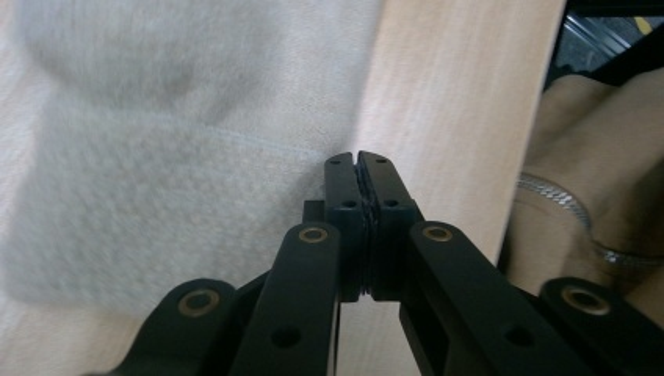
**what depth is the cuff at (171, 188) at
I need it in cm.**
Maybe 9.7 cm.

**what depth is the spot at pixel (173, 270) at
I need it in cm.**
Maybe 9.4 cm.

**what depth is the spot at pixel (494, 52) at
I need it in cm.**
Maybe 13.6 cm.

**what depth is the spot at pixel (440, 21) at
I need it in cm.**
Maybe 12.9 cm.

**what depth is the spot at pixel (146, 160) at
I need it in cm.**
Maybe 9.4 cm.

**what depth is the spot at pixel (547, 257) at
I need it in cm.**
Maybe 14.4 cm.

